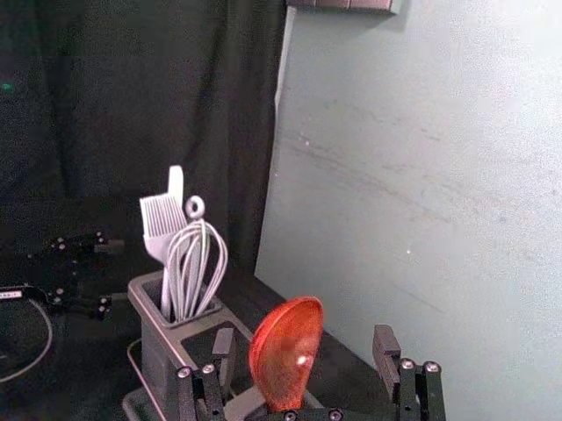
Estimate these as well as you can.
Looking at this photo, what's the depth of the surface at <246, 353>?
26cm.
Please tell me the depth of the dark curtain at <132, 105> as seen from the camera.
75cm.
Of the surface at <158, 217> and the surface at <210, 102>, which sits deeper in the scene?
The surface at <210, 102>.
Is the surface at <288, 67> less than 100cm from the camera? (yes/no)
Yes.
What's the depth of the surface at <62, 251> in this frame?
39cm.
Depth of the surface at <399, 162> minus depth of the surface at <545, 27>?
19cm.
